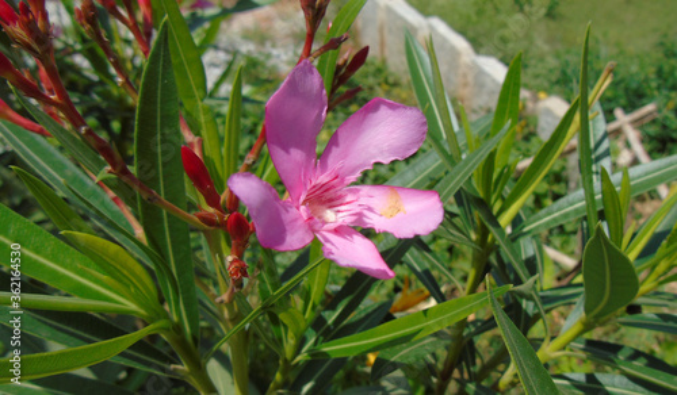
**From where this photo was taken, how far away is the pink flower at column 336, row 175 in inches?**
roughly 8.0 inches

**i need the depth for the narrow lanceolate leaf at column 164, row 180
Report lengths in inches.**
roughly 7.4 inches

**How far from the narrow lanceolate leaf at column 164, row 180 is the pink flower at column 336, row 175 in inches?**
roughly 1.9 inches

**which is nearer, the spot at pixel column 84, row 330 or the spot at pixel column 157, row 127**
the spot at pixel column 157, row 127

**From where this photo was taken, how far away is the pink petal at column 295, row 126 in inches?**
roughly 7.4 inches

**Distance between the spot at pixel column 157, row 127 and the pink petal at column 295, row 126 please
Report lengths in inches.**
roughly 1.4 inches

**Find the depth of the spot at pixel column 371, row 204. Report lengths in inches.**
roughly 8.0 inches

